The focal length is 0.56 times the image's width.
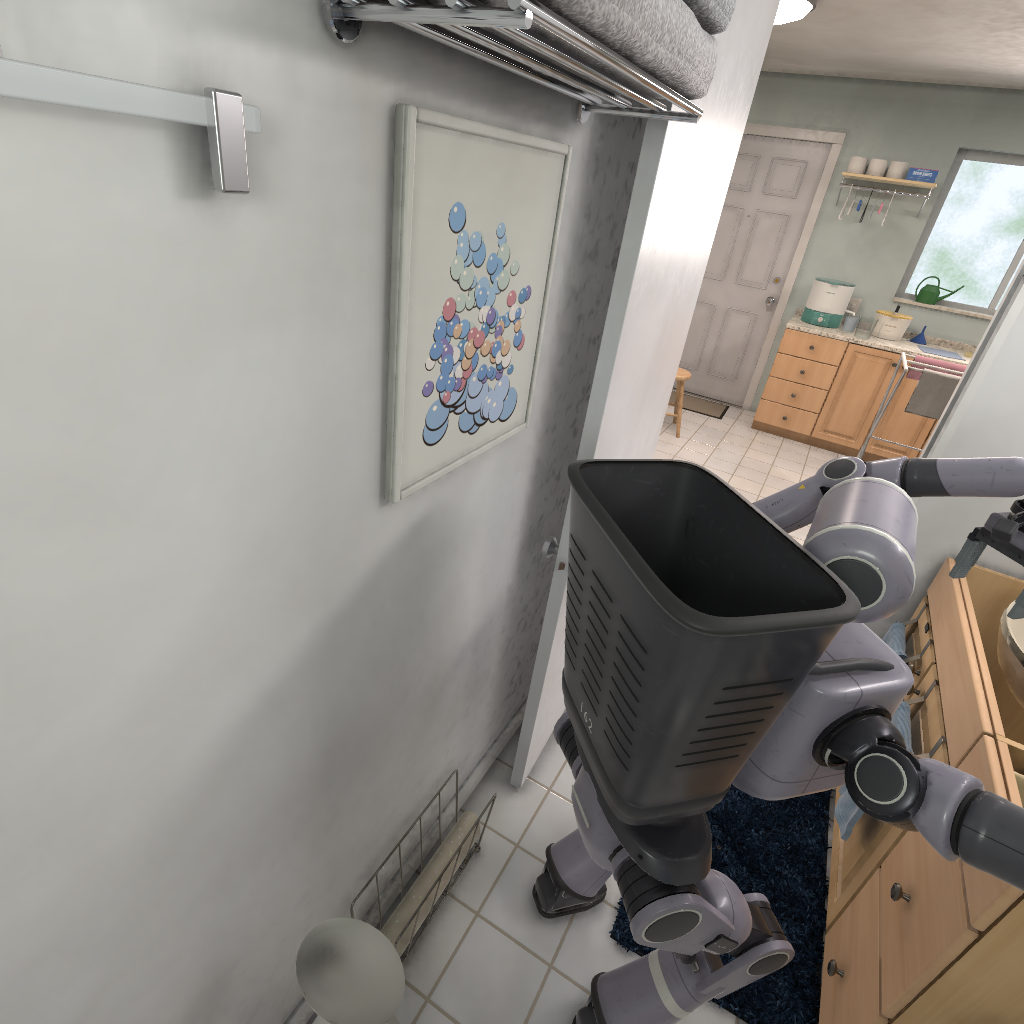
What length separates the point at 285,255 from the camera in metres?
0.544

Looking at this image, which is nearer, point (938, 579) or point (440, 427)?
point (440, 427)

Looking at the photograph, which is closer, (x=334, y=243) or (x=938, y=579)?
(x=334, y=243)

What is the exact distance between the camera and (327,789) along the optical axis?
0.973 metres

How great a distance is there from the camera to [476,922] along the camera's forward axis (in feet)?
4.705

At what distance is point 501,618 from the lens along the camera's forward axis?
1441 mm

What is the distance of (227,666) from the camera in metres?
0.667

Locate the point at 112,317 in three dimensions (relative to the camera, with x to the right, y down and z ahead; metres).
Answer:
(-0.293, -0.142, 0.434)

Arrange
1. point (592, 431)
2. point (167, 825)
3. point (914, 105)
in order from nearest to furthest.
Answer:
point (167, 825)
point (592, 431)
point (914, 105)

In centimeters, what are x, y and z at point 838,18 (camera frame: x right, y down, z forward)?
(162.2, -245.1, 294.0)

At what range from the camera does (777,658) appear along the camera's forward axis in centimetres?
65.3

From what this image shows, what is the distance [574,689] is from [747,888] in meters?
1.083

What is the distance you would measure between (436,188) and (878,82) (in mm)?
4981

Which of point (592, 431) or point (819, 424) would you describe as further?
point (819, 424)

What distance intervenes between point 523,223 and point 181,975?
1.143 m

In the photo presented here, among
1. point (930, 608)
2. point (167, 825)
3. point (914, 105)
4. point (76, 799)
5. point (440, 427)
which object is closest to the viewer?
point (76, 799)

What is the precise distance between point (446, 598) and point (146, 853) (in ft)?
1.911

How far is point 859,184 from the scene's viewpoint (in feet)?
14.143

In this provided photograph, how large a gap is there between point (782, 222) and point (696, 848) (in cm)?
499.1

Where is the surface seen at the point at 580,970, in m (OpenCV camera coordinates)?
(0.159, 1.066, 1.376)

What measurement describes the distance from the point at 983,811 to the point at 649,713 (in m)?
0.363

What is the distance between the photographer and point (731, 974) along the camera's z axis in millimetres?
1099

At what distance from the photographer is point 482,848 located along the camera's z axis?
159.1 cm
